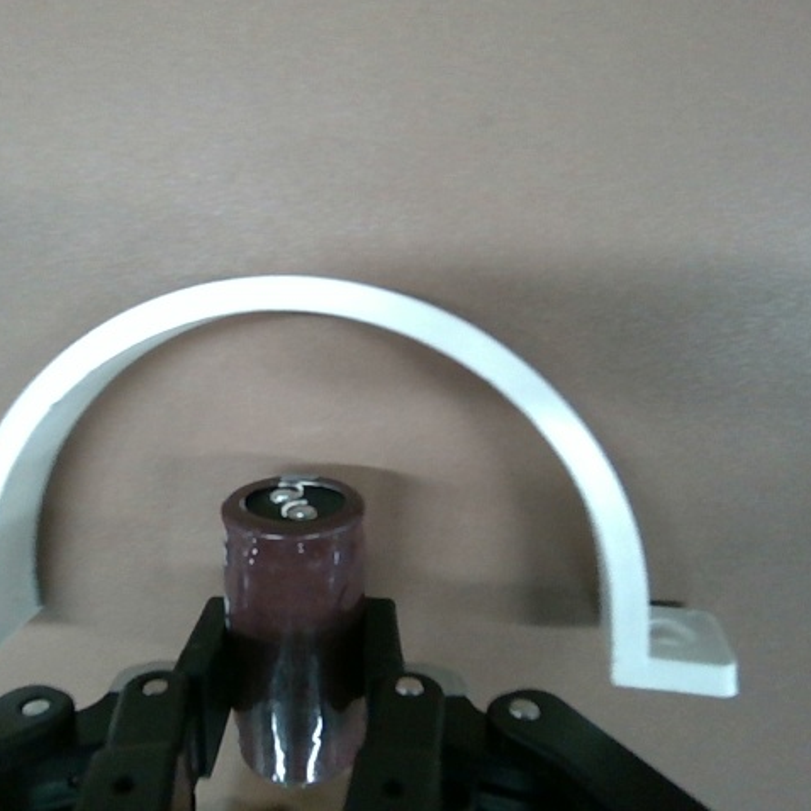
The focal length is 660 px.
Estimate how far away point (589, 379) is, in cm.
15.3
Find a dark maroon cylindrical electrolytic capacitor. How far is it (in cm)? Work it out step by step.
Position in the image: (290, 633)
Edges: (228, 630), (360, 630)
Size in the image = 360 - 228 = 132 px
Physical size ≈ 2.8 cm
Depth = focal length * physical size / size in the image = 660 * 2.8 / 132 = 14.0 cm
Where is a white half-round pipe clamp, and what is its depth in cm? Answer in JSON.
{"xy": [299, 294], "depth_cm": 13.7}
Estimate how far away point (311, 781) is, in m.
0.14
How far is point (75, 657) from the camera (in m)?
0.19
